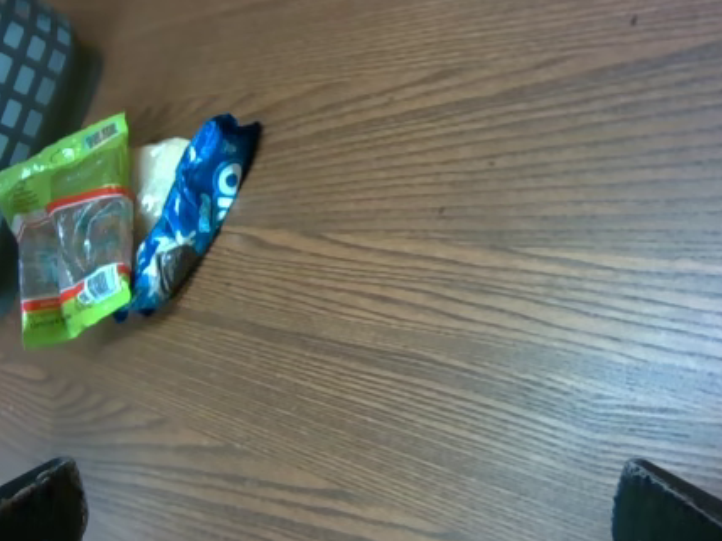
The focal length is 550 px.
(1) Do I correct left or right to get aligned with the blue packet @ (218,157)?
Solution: left
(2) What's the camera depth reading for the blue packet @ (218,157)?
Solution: 42.5 cm
